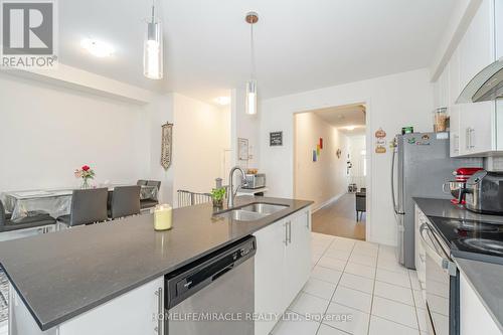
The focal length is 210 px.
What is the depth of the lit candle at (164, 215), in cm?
127.1
